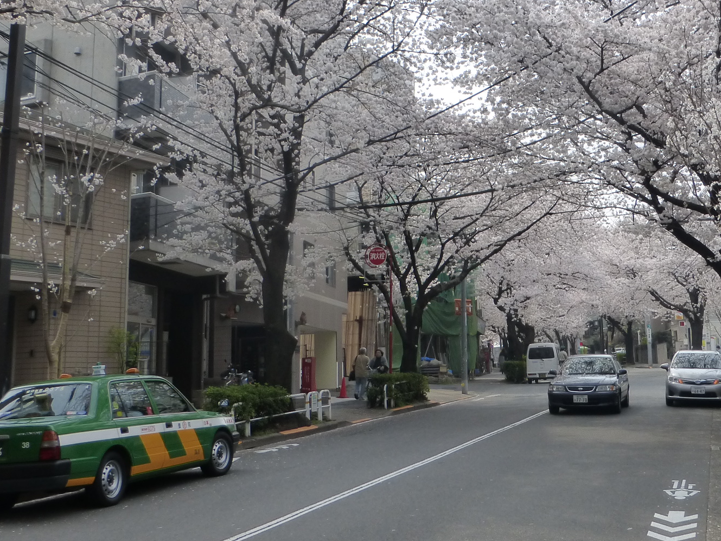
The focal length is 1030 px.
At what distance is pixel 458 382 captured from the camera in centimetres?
5257

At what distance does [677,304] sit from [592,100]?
45.5 meters

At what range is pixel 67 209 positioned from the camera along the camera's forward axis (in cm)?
2023

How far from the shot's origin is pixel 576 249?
52193 mm

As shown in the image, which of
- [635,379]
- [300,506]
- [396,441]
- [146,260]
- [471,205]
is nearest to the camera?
[300,506]

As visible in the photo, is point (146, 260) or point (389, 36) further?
point (146, 260)

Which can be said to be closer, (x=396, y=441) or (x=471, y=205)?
(x=396, y=441)

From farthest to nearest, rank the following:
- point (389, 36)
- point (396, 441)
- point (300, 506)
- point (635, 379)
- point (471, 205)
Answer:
1. point (635, 379)
2. point (471, 205)
3. point (389, 36)
4. point (396, 441)
5. point (300, 506)

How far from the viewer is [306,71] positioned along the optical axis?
22.9m

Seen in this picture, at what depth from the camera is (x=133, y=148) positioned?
24.8 m

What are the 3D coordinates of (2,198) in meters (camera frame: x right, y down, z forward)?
(-5.00, -1.04, 15.05)

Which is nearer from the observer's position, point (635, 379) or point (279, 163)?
point (279, 163)

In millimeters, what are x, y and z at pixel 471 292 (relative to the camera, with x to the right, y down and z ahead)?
(6079, 1168, 56491)

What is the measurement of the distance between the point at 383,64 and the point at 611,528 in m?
15.5

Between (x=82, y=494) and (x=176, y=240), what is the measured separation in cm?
1506

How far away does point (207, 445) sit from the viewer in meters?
14.9

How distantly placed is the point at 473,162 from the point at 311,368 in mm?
13818

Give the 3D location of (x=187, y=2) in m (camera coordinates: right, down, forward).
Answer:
(-3.49, -5.42, 20.93)

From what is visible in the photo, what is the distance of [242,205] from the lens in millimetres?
24382

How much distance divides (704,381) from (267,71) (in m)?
14.6

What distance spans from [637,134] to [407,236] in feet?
47.3

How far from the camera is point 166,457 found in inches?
550

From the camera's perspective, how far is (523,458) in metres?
16.2
